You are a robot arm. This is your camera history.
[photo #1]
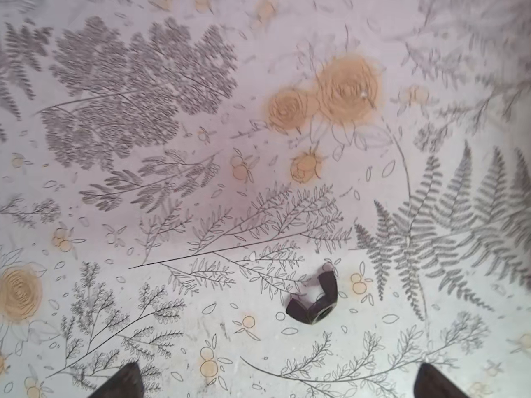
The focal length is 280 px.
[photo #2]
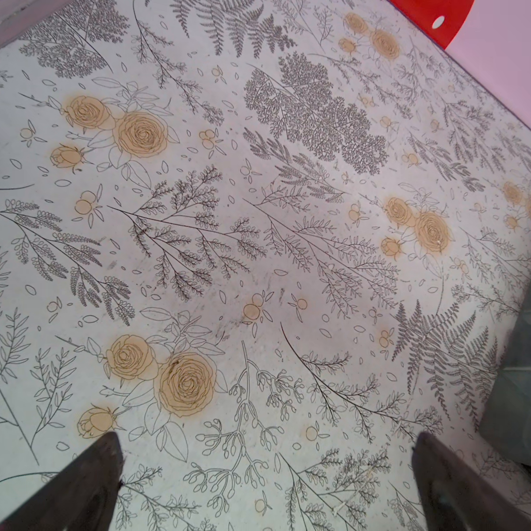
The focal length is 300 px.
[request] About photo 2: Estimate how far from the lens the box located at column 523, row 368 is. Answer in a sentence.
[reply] The camera is 25.5cm from the box located at column 523, row 368.
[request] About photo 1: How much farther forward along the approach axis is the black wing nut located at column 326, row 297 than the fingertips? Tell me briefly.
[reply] Roughly 7.3cm ahead of the tips.
